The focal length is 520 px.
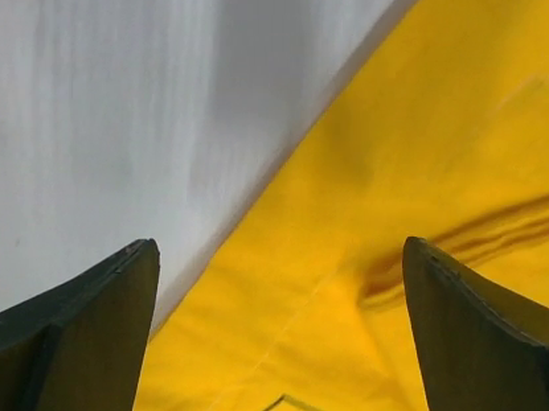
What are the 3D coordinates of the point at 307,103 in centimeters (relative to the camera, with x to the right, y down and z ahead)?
(1.0, -2.9, 14.8)

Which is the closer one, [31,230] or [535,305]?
[535,305]

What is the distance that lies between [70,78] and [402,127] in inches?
3.79

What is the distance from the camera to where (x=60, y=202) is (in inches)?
6.45

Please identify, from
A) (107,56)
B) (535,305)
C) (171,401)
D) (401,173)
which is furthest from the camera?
(171,401)

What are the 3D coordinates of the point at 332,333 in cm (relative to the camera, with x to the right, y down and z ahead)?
(2.3, 5.0, 20.3)

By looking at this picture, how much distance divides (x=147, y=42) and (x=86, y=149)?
39 millimetres

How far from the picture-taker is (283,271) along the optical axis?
18.3 cm

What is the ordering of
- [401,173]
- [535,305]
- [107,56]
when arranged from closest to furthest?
1. [535,305]
2. [107,56]
3. [401,173]

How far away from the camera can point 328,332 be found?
0.202 m

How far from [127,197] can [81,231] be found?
0.071 ft

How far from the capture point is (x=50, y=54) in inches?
5.40

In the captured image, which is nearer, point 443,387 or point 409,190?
point 443,387

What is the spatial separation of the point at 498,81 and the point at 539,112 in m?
0.018

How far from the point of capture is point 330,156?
159 mm

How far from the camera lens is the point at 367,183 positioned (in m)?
0.164

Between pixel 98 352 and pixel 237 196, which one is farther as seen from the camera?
pixel 237 196

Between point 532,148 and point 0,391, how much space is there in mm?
154

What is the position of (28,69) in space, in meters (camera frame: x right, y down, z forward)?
(-0.067, -0.037, 0.139)

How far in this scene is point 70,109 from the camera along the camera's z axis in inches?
5.76

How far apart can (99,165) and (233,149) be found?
0.041 metres

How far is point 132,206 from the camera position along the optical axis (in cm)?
16.6

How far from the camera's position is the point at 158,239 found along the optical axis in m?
0.174
